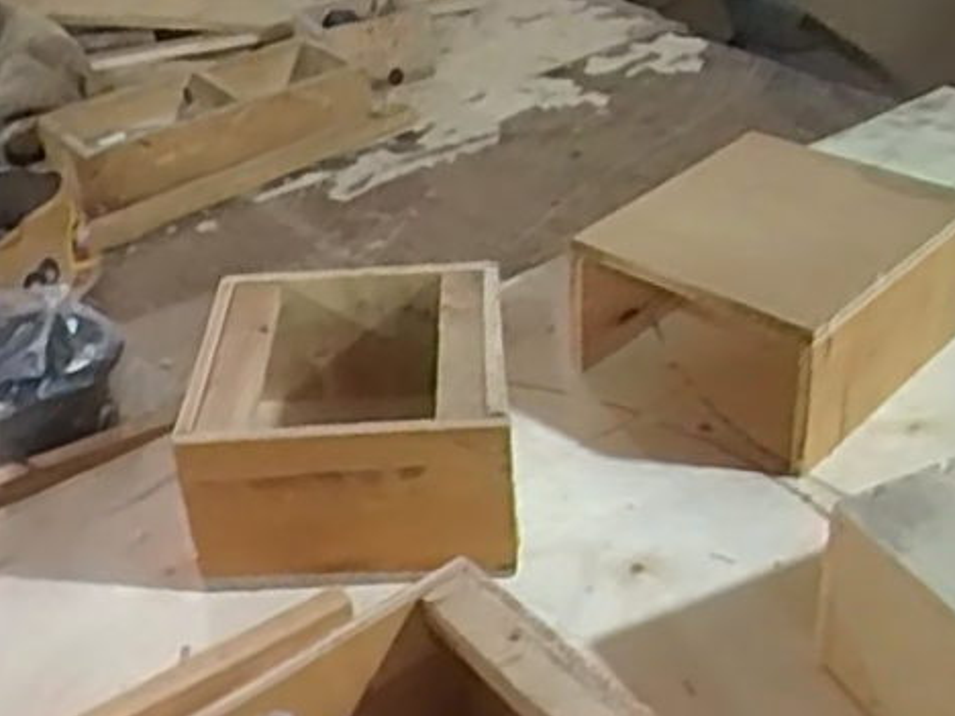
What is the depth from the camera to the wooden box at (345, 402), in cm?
72.7
